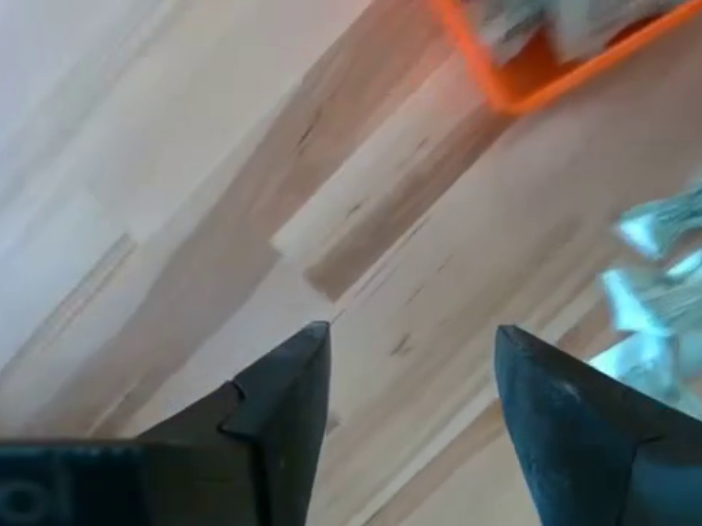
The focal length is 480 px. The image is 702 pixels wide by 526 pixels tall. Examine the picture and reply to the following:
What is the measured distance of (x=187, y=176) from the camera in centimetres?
23.8

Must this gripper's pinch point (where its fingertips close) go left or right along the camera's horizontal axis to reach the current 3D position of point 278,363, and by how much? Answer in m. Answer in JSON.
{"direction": "left", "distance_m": 0.029}

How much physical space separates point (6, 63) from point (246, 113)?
12.6 cm

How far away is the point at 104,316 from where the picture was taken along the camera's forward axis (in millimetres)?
246

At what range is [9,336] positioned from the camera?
0.827 ft

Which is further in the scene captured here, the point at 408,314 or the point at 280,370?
the point at 408,314

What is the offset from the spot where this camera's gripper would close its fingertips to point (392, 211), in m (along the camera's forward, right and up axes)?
(0.118, 0.004, 0.045)

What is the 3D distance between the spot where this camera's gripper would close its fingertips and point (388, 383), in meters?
0.127

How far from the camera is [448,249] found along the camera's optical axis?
0.735 feet

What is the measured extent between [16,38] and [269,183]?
0.484ft

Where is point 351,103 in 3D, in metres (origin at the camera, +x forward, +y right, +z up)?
(0.227, 0.001, 0.076)

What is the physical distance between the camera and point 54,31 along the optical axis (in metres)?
0.242

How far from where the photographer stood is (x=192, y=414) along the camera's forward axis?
0.218ft

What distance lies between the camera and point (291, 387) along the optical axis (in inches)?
2.93

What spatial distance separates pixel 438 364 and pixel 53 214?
0.680ft

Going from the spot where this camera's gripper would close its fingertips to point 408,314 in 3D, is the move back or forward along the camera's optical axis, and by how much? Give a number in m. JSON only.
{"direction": "forward", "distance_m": 0.119}

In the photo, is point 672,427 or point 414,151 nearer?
point 672,427

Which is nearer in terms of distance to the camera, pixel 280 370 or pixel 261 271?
pixel 280 370

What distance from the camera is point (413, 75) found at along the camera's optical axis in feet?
0.732

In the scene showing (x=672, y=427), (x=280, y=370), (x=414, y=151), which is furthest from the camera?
(x=414, y=151)

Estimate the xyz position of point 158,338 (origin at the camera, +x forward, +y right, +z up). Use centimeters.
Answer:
(24.3, -9.7, -3.8)

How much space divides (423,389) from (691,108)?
0.181 meters

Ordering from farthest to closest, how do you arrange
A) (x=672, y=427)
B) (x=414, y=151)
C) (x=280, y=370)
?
1. (x=414, y=151)
2. (x=280, y=370)
3. (x=672, y=427)

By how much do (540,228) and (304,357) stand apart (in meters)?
0.168

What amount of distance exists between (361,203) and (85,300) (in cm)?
14.9

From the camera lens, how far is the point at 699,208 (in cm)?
20.6

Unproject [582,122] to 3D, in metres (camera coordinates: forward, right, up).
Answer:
(0.214, 0.108, 0.066)
